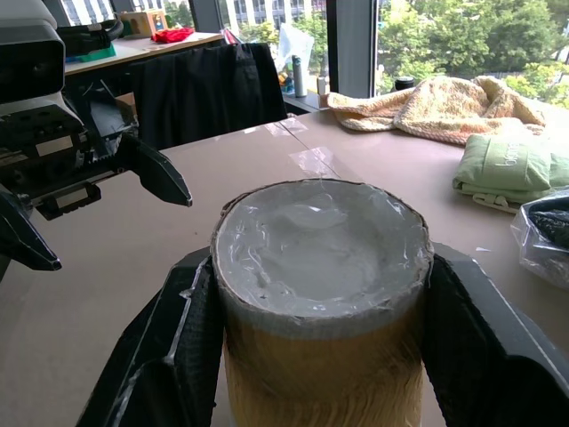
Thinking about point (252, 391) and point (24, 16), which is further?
point (24, 16)

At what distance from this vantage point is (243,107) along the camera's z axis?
2.929ft

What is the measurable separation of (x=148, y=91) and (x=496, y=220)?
32.94 inches

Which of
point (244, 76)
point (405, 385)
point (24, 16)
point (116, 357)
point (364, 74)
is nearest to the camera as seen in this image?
point (116, 357)

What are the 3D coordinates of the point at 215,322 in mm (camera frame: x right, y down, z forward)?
(-15, 26, 85)

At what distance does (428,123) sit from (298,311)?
495mm

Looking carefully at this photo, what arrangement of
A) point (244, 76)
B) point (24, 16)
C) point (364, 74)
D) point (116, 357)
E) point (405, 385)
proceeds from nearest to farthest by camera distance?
point (116, 357) < point (405, 385) < point (24, 16) < point (244, 76) < point (364, 74)

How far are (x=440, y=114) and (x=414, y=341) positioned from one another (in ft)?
1.667

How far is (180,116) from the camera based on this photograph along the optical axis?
2.958 feet

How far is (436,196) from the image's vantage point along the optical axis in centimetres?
37.3

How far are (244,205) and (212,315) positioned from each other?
0.031 m

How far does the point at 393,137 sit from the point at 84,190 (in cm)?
41.6

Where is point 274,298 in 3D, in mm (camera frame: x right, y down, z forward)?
(-1, 18, 74)

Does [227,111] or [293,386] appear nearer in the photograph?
[293,386]

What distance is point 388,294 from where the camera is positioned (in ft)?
0.236

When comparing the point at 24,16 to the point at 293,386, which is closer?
the point at 293,386

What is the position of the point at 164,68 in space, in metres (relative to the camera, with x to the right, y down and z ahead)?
(-0.289, -0.371, 0.886)

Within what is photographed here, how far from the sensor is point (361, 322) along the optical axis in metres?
0.069

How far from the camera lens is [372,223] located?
0.093 m

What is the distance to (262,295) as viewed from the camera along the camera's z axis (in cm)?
7.5

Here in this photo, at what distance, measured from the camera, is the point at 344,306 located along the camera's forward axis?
0.231 feet

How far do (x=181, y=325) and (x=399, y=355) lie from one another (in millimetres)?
47

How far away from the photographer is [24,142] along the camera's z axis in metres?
0.181
